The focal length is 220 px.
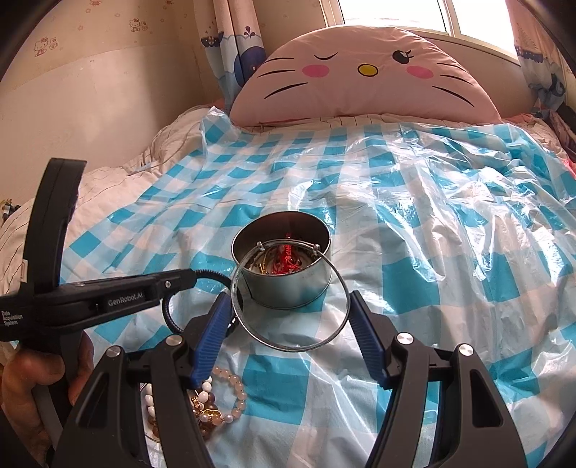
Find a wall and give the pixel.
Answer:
(90, 90)

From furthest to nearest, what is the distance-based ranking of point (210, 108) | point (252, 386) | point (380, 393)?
point (210, 108)
point (252, 386)
point (380, 393)

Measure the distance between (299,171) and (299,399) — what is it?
0.405 m

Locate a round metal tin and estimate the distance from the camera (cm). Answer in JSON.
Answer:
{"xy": [284, 266], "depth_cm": 21.9}

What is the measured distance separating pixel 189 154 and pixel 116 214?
318 millimetres

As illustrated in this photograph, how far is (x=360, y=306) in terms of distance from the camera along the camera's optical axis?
0.102m

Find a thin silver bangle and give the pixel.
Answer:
(288, 345)

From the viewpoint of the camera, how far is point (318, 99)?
707mm

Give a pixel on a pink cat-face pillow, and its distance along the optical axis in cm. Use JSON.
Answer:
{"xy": [367, 79], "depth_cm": 59.8}

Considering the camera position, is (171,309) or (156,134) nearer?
(171,309)

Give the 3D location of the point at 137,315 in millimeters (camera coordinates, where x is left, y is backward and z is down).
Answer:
(173, -198, 84)

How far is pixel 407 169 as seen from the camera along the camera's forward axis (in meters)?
0.333

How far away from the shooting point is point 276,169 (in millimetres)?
485

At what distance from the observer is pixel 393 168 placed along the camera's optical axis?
1.193 ft

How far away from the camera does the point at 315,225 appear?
234 millimetres

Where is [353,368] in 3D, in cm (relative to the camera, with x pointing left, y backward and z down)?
(-5.0, -14.7, 9.8)

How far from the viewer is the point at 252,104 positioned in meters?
0.760

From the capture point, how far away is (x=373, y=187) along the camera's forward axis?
32.7 centimetres

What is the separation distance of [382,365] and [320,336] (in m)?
0.113

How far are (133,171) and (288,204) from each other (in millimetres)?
637

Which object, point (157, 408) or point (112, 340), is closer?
point (157, 408)
